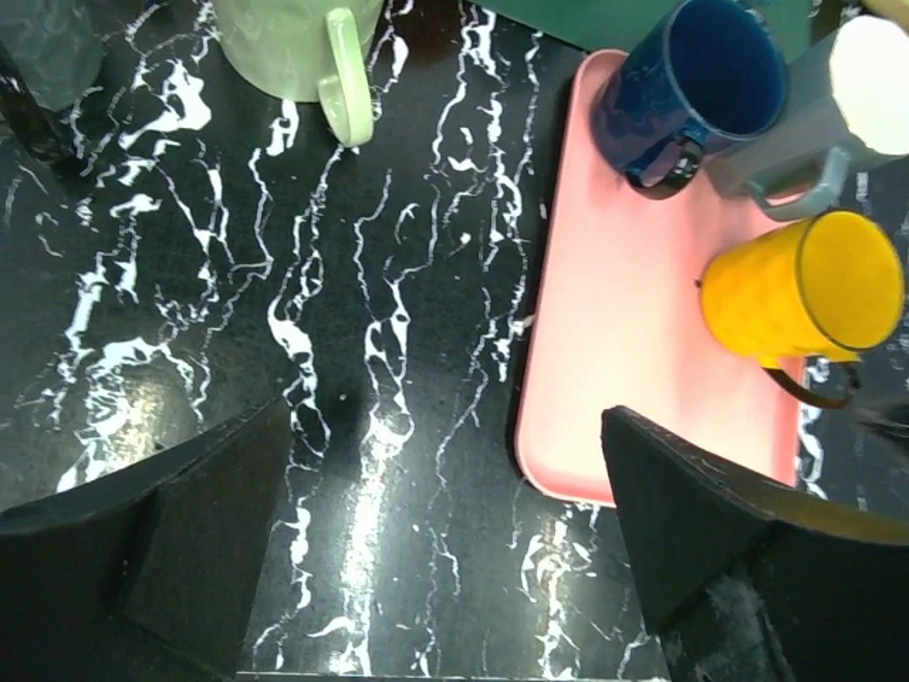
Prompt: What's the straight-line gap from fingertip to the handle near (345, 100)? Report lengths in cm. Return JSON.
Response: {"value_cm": 19.6}

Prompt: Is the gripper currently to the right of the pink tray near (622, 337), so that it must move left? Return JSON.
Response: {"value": false}

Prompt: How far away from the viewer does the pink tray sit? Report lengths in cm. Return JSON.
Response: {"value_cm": 37.1}

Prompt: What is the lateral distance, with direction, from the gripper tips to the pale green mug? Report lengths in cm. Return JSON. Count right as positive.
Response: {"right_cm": -7.7}

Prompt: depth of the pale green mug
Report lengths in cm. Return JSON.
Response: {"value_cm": 27.1}

